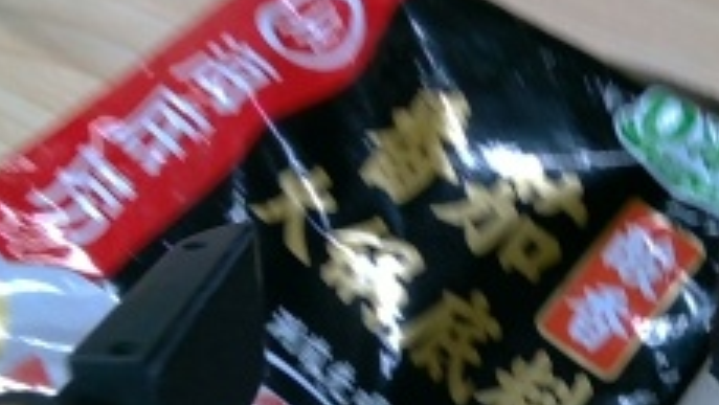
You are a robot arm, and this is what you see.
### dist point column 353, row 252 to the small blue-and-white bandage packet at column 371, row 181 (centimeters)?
can't see any small blue-and-white bandage packet

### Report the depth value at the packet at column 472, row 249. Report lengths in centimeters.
12.7

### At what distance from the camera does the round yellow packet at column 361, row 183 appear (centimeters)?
not found

